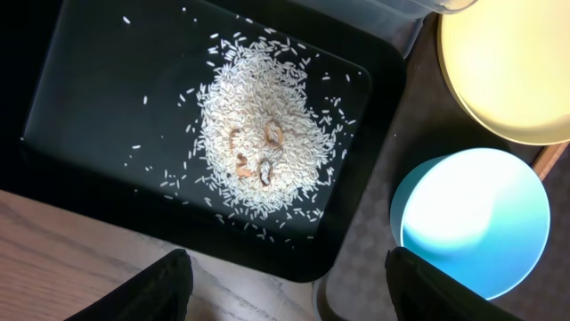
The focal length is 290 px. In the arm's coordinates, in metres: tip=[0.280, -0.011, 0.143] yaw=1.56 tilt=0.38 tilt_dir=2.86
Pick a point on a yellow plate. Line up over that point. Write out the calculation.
Yellow plate: pixel (503, 45)
Where the gripper would land: (267, 187)
Gap right in the picture ≈ 0.202 m
Gap up in the picture ≈ 0.121 m
Picture right, in the arm's axes = (cos(yaw), sin(yaw)) = (cos(1.56), sin(1.56)) = (0.011, 1.000)
Picture up, in the arm's axes = (-sin(yaw), cos(yaw)) = (-1.000, 0.011)
Move = gap right × picture right + gap up × picture up = 0.202 × (0.011, 1.000) + 0.121 × (-1.000, 0.011) = (-0.119, 0.203) m
Goal = tip + move = (0.280, -0.011) + (-0.119, 0.203) = (0.161, 0.192) m
Distance to move = √((-0.119)² + 0.203²) = 0.235 m
Lined up already (within 0.02 m)? 0.235 ≥ 0.02, so no
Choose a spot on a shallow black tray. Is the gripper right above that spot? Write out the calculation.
Shallow black tray: pixel (52, 181)
Where the gripper would land: (267, 187)
Gap right in the picture ≈ -0.166 m
Gap up in the picture ≈ 0.004 m
Picture right, in the arm's axes = (cos(yaw), sin(yaw)) = (cos(1.56), sin(1.56)) = (0.011, 1.000)
Picture up, in the arm's axes = (-sin(yaw), cos(yaw)) = (-1.000, 0.011)
Move = gap right × picture right + gap up × picture up = -0.166 × (0.011, 1.000) + 0.004 × (-1.000, 0.011) = (-0.006, -0.166) m
Goal = tip + move = (0.280, -0.011) + (-0.006, -0.166) = (0.274, -0.177) m
Distance to move = √((-0.006)² + (-0.166)²) = 0.166 m
Lined up (within 0.02 m)? 0.166 ≥ 0.02, so no
